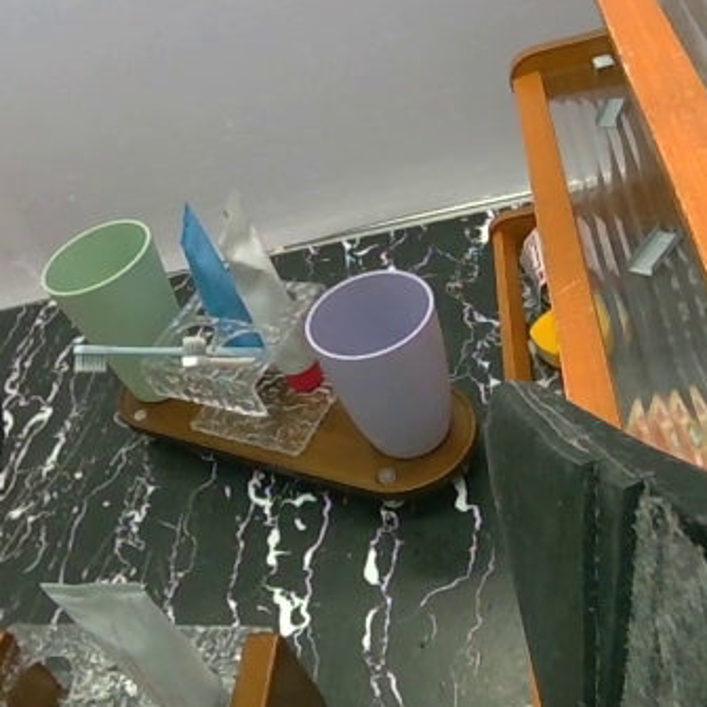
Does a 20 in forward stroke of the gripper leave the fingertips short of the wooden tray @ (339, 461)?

Nope

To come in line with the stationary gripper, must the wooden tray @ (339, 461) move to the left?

Yep

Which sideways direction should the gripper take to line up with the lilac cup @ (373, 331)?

right

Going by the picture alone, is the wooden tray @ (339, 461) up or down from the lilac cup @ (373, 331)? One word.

down

